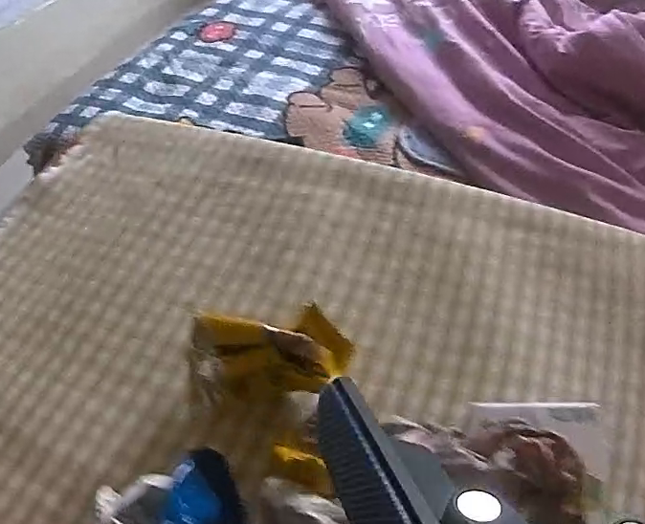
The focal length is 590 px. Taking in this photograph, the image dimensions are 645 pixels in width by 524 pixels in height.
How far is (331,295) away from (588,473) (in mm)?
151

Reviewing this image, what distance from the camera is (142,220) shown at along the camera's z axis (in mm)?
323

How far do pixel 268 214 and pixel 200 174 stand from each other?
0.056m

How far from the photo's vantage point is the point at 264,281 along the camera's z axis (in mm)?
292

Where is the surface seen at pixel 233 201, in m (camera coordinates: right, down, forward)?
(-0.051, -0.035, 0.332)

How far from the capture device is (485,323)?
0.271 metres

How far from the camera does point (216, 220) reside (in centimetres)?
32.4

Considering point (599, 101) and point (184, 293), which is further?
point (599, 101)

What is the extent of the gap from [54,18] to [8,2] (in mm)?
205

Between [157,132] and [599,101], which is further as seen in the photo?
[599,101]

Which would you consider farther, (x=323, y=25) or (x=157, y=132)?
(x=323, y=25)

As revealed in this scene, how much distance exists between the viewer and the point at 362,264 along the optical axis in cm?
29.8

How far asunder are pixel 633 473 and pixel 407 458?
0.186 meters

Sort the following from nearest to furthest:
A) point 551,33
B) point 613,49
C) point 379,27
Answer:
point 613,49
point 551,33
point 379,27

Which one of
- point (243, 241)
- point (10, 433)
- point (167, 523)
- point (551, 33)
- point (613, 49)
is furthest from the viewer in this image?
point (551, 33)

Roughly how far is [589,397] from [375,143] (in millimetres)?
700

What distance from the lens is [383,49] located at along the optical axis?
3.368ft

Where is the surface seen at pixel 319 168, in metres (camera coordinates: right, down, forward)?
(-0.001, -0.054, 0.344)

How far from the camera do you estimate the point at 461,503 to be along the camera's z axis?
3.11 inches

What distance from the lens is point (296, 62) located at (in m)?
1.055

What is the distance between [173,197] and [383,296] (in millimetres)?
138

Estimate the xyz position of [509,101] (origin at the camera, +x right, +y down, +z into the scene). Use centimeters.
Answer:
(30.1, -23.7, 86.0)

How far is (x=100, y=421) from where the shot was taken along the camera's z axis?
0.241m
